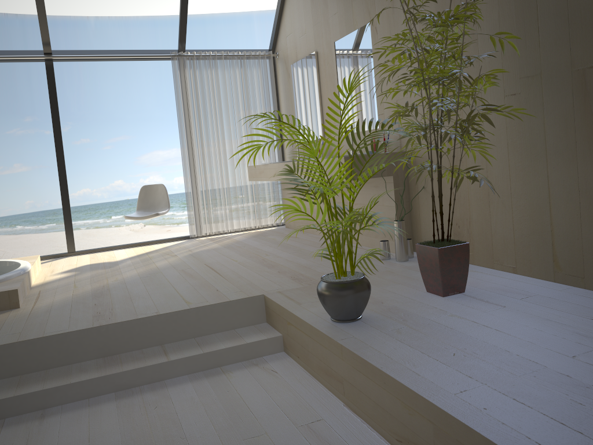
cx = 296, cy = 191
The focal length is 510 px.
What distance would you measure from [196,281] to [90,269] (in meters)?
1.41

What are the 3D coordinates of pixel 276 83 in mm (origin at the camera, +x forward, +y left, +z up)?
(6228, 243, 1318)

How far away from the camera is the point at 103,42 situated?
15054 mm

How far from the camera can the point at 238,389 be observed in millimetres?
2407

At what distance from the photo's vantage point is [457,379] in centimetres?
171

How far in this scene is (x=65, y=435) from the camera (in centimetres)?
212

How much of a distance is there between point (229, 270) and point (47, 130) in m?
12.7

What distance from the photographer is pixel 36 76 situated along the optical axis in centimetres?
1438

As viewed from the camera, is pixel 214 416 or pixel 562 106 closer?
pixel 214 416

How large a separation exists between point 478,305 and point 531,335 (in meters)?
0.46

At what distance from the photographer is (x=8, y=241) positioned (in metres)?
14.0

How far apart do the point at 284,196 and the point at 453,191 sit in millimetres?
2874

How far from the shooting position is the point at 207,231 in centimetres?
586

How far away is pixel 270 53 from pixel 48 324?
415 centimetres

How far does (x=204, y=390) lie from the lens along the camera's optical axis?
2429 millimetres

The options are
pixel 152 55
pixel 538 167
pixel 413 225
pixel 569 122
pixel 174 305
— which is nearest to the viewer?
pixel 569 122

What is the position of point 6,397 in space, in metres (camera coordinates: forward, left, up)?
(2.33, 1.32, -0.93)

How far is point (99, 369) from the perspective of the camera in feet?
8.39

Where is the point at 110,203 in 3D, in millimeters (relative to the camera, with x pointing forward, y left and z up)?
(15232, 5515, -337)

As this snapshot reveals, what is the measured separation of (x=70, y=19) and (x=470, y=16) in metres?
14.9

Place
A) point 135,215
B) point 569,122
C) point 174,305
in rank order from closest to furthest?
point 569,122
point 174,305
point 135,215

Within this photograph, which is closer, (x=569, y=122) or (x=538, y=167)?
(x=569, y=122)
